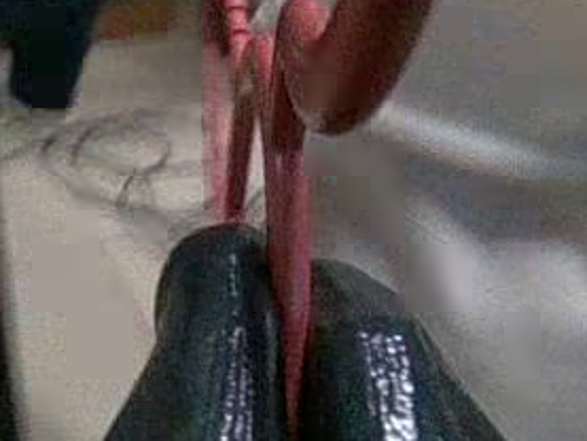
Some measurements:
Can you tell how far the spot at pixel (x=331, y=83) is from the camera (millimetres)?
Roughly 64 mm from the viewpoint.
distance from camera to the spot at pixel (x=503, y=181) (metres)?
About 0.353 m.
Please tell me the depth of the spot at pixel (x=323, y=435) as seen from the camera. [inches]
About 2.7 in.
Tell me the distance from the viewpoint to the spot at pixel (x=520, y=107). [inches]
Close to 13.1 in.
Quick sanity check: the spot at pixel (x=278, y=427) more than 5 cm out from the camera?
yep
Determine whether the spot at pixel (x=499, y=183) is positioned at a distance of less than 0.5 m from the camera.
yep
